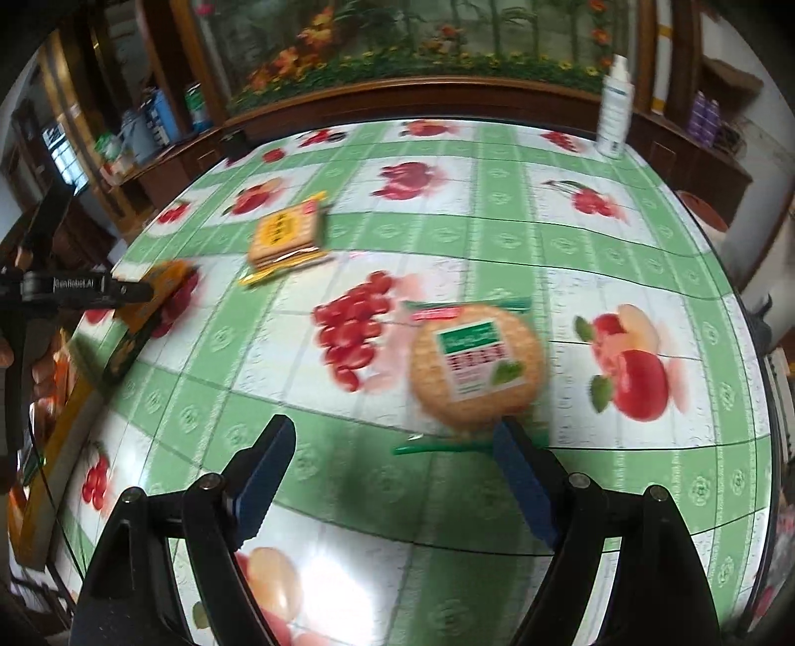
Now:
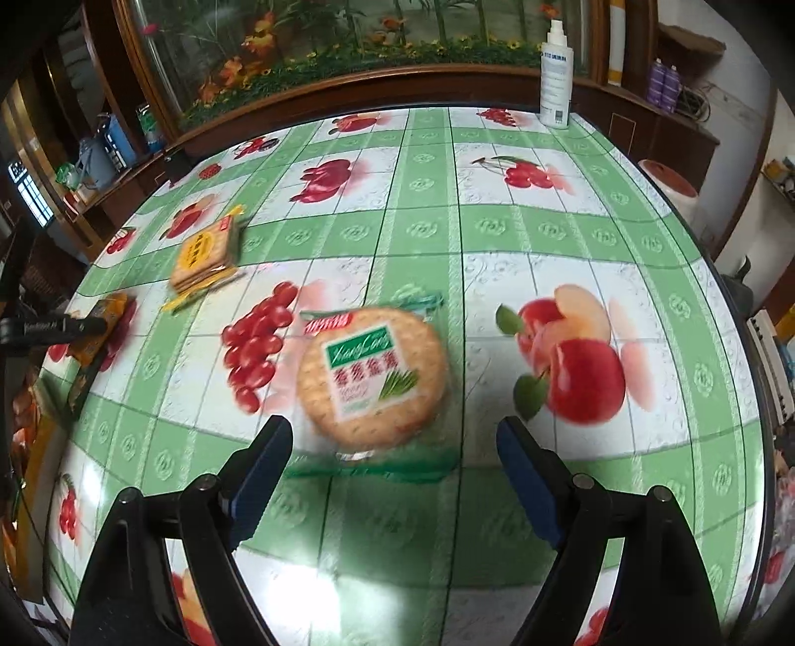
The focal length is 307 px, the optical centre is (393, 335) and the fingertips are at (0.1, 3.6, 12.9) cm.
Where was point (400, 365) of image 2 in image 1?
[508, 356]
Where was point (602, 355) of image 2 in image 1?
[653, 366]
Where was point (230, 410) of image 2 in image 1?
[325, 388]
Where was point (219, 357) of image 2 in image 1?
[310, 335]
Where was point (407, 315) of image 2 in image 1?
[508, 315]
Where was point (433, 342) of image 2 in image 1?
[531, 340]
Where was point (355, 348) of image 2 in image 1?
[466, 338]
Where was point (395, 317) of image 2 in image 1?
[498, 315]
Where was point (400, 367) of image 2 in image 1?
[508, 358]
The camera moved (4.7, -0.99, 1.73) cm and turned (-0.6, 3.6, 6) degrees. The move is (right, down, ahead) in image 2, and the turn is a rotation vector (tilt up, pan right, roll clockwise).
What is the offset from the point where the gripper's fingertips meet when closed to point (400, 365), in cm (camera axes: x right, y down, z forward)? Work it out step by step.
In image 1: (508, 356)
Lens distortion: small
With the camera's turn undone = (508, 356) rotated by (0.6, -3.6, -6) degrees = (488, 341)
Parallax in x = 488 - 400 = 88 px
Pixels from centre = 488 - 393 = 95 px
Depth = (focal length × move right - pixels from centre × move ahead) / parallax = (307 × 4.7 - 95 × 1.73) / 88 = (1442.9 - 164.35) / 88 = 1278.55 / 88 = 14.5 cm
Right of the camera = (x - centre x) × depth / focal length = (400 - 393) × 14.5 / 307 = 0.3 cm
Down from the camera = (y - centre y) × depth / focal length = (365 - 335) × 14.5 / 307 = 1.4 cm
From the fingertips = (right, down, depth) - fingertips = (0.3, 1.4, 14.5) - (0.1, 3.6, 12.9) = (0.2, -2.2, 1.6) cm
Is that point where the fingertips would close? no
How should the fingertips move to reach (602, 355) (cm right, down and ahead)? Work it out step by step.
In image 1: (653, 366)
Lens distortion: too large to triangulate
Estimated depth ≈ 14.1 cm
Right of the camera ≈ 11.6 cm
Down from the camera ≈ 1.1 cm
From the fingertips = (right, down, depth) - fingertips = (11.6, 1.1, 14.1) - (0.1, 3.6, 12.9) = (11.5, -2.5, 1.2) cm
Is that point where the fingertips would close? no
